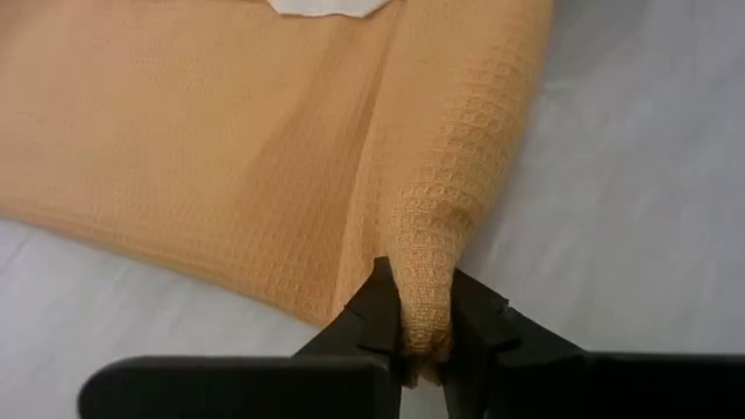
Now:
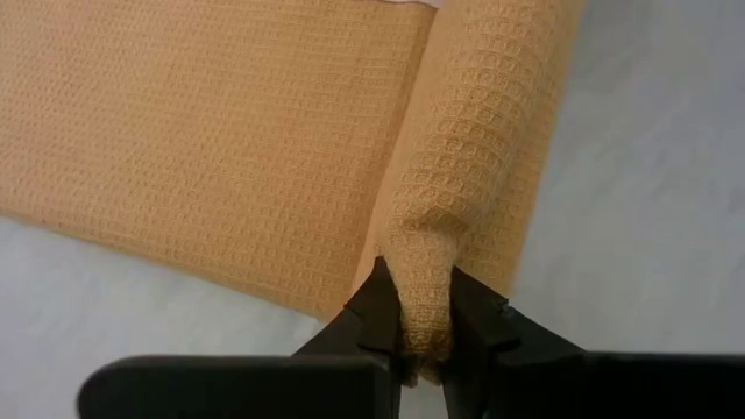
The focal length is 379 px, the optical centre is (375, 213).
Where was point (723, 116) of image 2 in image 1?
[577, 69]
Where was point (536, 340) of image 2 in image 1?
on the gripper
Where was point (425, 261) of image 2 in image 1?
moved
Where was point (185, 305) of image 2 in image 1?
[119, 283]
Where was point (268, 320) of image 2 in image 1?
[186, 288]
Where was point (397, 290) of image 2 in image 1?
on the gripper
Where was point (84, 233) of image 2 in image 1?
[42, 231]
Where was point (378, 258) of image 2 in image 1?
on the gripper
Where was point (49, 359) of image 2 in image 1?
[0, 341]
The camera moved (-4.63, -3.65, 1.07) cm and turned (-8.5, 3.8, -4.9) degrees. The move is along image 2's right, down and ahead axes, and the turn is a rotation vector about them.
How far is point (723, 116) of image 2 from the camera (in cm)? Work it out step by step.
In image 1: (577, 69)
Lens distortion: small
With the camera's turn undone = (577, 69) rotated by (8.5, -3.8, 4.9) degrees = (572, 25)
Shift in x = 572 - 723 = -151 px
Pixels from centre = 572 - 375 = 197 px
Depth = (focal length * move right - pixels from centre * move ahead) / shift = (379 * (-4.63) - 197 * 1.07) / (-151) = (-1754.77 - 210.79) / (-151) = -1965.56 / (-151) = 13.0 cm
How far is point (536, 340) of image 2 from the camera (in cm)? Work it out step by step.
In image 1: it moves with the camera, so can't triangulate
Depth ~ 6.0 cm
